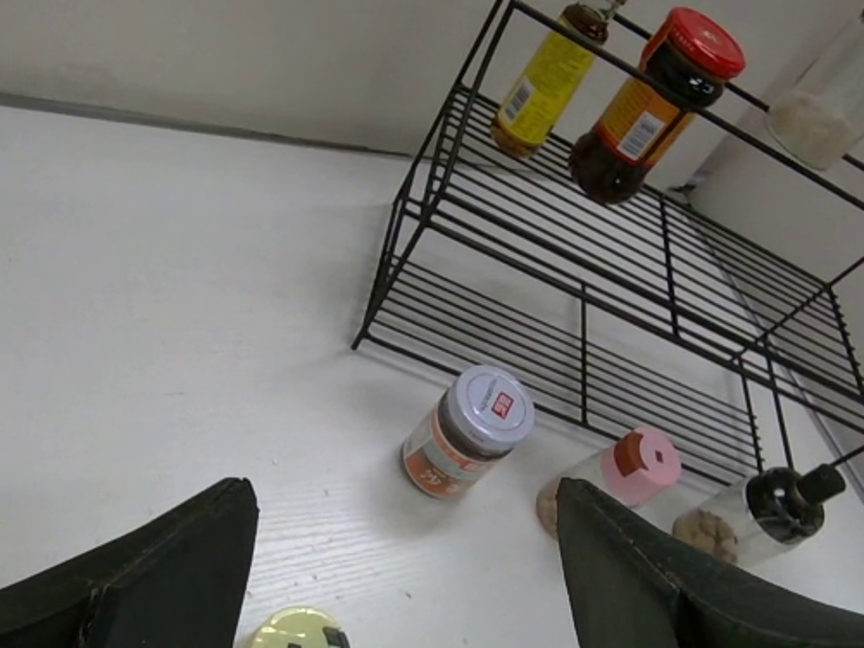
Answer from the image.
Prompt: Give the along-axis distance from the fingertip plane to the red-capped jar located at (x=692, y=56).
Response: roughly 39.7 centimetres

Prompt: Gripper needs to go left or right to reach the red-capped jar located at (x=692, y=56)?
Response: right

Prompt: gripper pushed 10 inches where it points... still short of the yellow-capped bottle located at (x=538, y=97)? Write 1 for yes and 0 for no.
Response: 1

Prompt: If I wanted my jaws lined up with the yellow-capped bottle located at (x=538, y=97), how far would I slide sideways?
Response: 8.7 centimetres right

